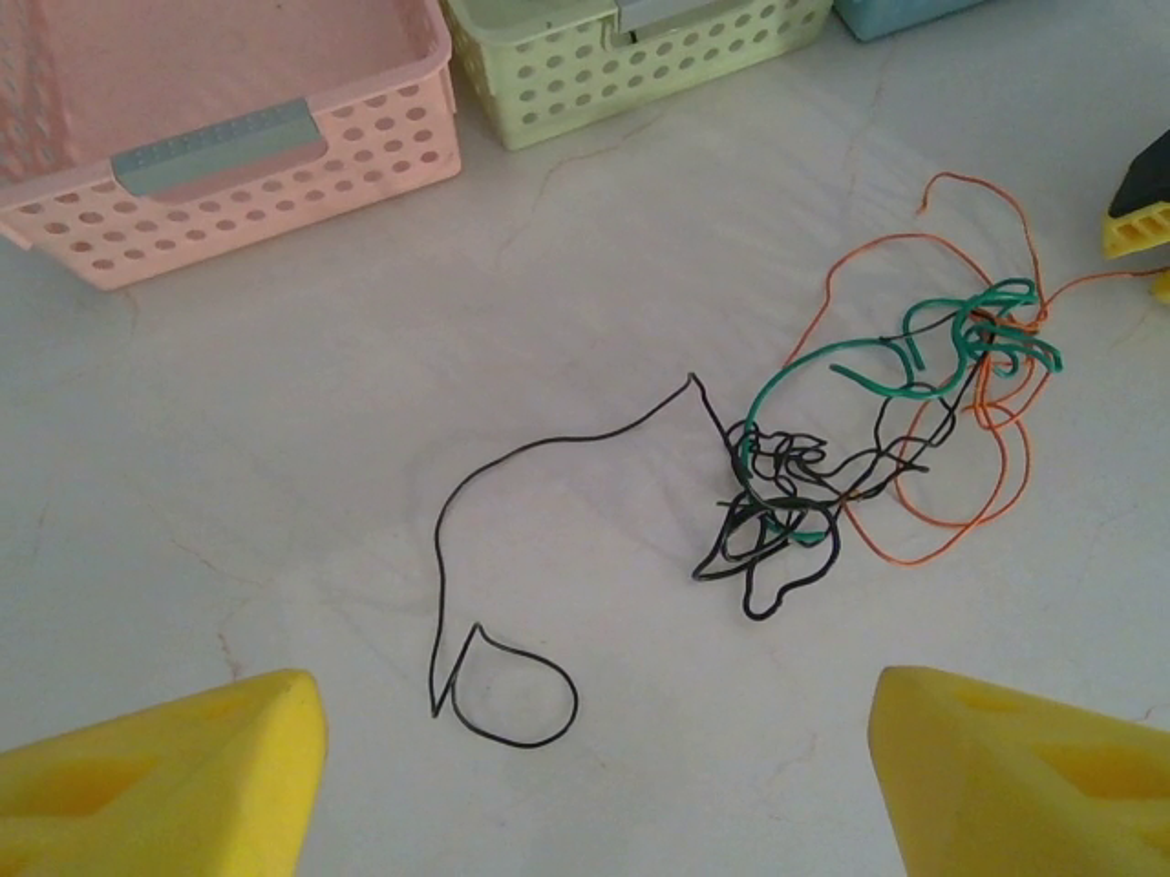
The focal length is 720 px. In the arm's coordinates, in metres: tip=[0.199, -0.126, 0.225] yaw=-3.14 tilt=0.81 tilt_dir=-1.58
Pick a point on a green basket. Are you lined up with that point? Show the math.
Green basket: at (554, 64)
Going straight down, the gripper lands at: (590, 709)
Offset right in the image ~ -0.015 m
Offset up in the image ~ 0.278 m
Image right, in the arm's axes = (cos(yaw), sin(yaw)) = (cos(-3.14), sin(-3.14)) = (-1.000, -0.002)
Image up, in the arm's axes = (-sin(yaw), cos(yaw)) = (0.002, -1.000)
Move = offset right * image right + offset up * image up = -0.015 * (-1.000, -0.002) + 0.278 * (0.002, -1.000) = (0.016, -0.278) m
Target = tip + move = (0.199, -0.126) + (0.016, -0.278) = (0.215, -0.404) m
Distance to move = sqrt(0.016**2 + (-0.278)**2) = 0.278 m
Lined up (within 0.02 m)? 0.278 >= 0.02, so no
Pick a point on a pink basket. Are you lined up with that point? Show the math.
Pink basket: at (139, 178)
Going straight down, the gripper lands at: (590, 709)
Offset right in the image ~ -0.177 m
Offset up in the image ~ 0.197 m
Image right, in the arm's axes = (cos(yaw), sin(yaw)) = (cos(-3.14), sin(-3.14)) = (-1.000, -0.002)
Image up, in the arm's axes = (-sin(yaw), cos(yaw)) = (0.002, -1.000)
Move = offset right * image right + offset up * image up = -0.177 * (-1.000, -0.002) + 0.197 * (0.002, -1.000) = (0.177, -0.197) m
Target = tip + move = (0.199, -0.126) + (0.177, -0.197) = (0.376, -0.323) m
Distance to move = sqrt(0.177**2 + (-0.197)**2) = 0.265 m
Lined up (within 0.02 m)? 0.265 >= 0.02, so no
